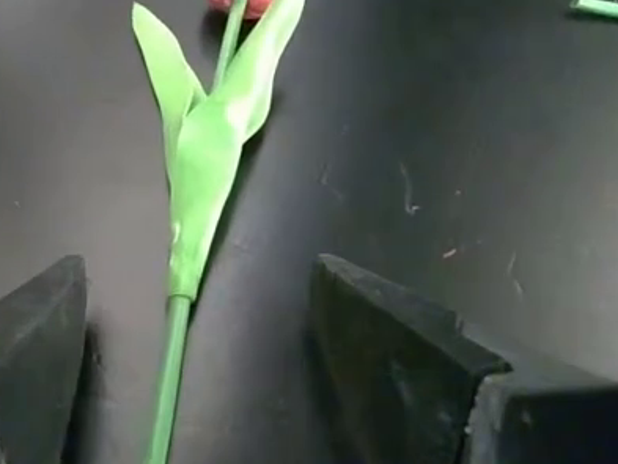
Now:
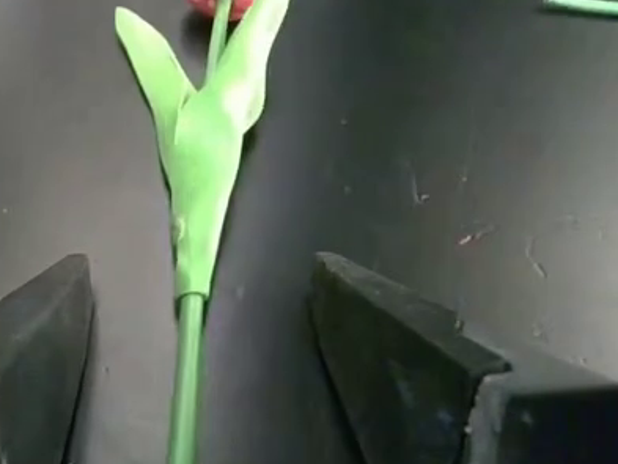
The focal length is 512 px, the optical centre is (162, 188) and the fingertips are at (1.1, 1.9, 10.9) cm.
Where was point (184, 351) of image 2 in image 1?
[168, 352]
